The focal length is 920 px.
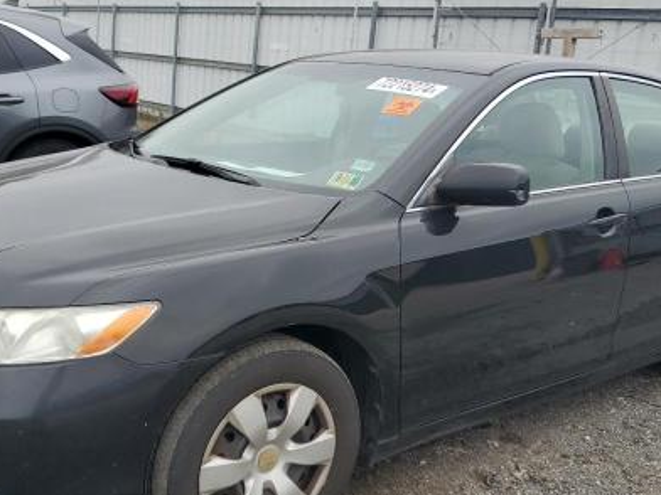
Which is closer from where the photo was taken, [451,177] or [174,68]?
[451,177]

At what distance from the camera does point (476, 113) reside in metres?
3.30

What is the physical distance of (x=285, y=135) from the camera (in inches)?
142

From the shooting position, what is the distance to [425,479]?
342cm

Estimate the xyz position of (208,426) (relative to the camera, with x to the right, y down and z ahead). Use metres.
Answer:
(-0.33, 0.49, 2.48)

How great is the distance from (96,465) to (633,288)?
2374 mm

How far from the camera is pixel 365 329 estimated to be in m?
2.83

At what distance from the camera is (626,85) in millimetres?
4044

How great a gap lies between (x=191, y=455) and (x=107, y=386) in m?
0.32

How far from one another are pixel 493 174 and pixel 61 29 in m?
4.44

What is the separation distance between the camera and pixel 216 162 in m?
3.44

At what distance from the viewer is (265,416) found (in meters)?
2.61

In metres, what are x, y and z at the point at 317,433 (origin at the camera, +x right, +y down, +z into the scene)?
(-0.04, 0.57, 2.77)

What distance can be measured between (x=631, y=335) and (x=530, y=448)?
652 mm

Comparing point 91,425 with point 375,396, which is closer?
point 91,425

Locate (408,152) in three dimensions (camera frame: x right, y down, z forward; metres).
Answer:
(0.27, -0.32, 3.16)

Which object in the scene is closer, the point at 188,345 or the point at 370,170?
the point at 188,345

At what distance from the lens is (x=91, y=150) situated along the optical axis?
3.82 meters

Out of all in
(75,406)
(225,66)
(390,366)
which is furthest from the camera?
(225,66)

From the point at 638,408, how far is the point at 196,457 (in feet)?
8.48

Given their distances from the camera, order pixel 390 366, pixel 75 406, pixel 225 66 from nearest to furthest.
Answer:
pixel 75 406, pixel 390 366, pixel 225 66

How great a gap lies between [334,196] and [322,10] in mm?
11626

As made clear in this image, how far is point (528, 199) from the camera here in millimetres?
3358
